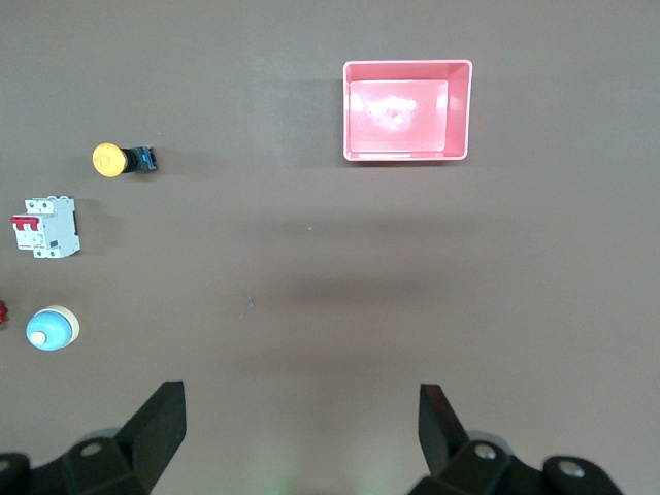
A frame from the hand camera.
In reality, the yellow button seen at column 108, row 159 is 3.8 cm wide.
